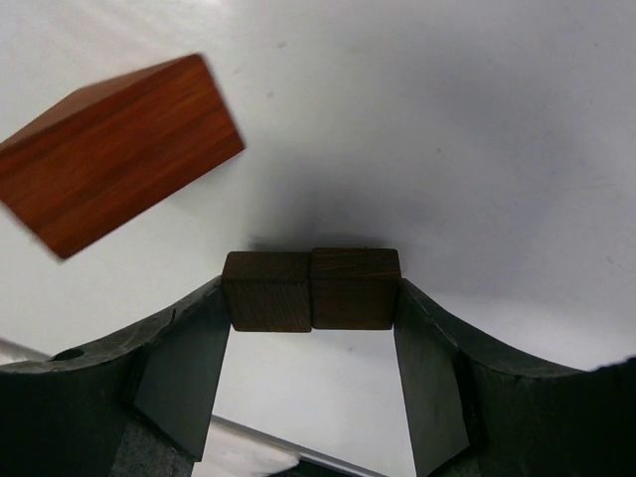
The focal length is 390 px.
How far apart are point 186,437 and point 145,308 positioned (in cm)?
10.0

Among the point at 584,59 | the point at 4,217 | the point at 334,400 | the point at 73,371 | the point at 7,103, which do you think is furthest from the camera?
the point at 334,400

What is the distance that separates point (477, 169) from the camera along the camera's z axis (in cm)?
11.5

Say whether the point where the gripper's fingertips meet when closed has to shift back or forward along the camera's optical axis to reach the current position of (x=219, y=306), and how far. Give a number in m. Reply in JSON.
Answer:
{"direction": "back", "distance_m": 0.021}

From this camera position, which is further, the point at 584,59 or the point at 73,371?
the point at 584,59

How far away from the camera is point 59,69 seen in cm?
10.7

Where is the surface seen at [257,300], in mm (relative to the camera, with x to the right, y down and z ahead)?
(-24, 23, 137)

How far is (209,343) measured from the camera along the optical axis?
0.389ft

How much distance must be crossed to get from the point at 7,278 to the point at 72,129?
13.7 cm

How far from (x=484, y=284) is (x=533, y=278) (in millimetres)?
17

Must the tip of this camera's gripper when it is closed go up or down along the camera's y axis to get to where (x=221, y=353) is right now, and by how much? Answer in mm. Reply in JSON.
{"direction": "down", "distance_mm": 21}

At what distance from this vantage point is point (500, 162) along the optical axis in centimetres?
11.2

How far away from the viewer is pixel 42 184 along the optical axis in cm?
8.9

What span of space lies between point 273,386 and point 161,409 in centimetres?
15.2

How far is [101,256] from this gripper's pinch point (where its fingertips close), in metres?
0.090

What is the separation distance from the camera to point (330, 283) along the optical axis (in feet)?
0.434

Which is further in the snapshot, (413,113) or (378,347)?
(378,347)

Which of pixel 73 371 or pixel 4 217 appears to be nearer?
pixel 73 371

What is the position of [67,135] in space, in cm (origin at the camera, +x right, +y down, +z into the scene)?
(-6.0, -2.3, 8.9)

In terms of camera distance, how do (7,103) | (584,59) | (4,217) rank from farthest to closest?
(4,217), (7,103), (584,59)

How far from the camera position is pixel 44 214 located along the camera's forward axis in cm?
9.1

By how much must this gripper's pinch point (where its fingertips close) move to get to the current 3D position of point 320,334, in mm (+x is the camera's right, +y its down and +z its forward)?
(3, 28, 36)

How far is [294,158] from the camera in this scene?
11.9 cm

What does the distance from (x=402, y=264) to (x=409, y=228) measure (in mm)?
19

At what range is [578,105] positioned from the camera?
0.099m

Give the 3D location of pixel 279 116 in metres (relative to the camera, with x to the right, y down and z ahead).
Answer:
(-0.013, -0.034, 0.110)
